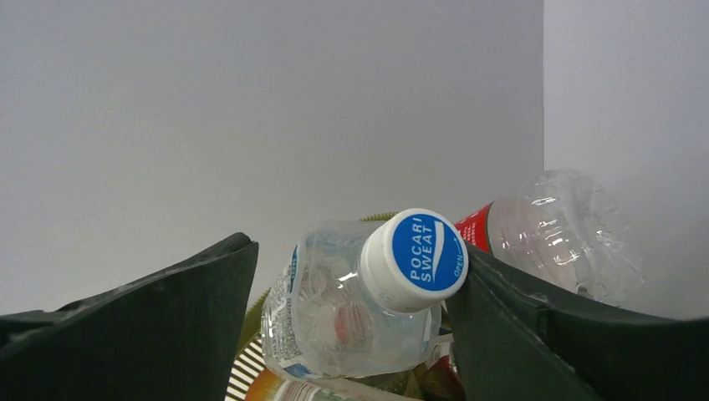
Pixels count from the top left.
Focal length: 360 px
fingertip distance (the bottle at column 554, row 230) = 9.0 cm
